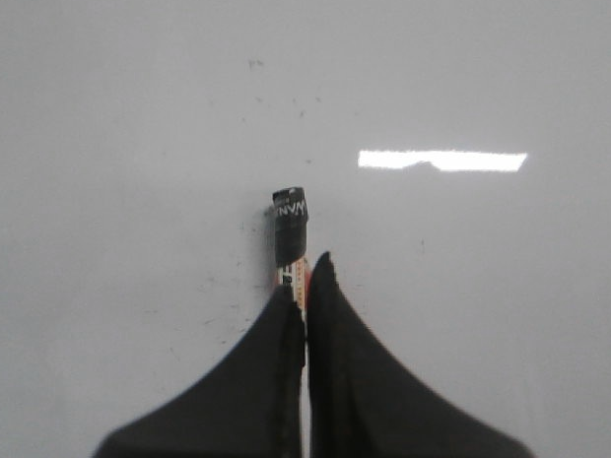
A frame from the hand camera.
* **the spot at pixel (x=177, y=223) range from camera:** 13.3 inches
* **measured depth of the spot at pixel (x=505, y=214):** 12.6 inches
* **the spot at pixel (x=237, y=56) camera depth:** 12.8 inches
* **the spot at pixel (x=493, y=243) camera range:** 12.7 inches
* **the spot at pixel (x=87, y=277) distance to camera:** 13.6 inches
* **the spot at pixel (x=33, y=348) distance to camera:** 13.9 inches
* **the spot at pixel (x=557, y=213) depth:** 12.5 inches
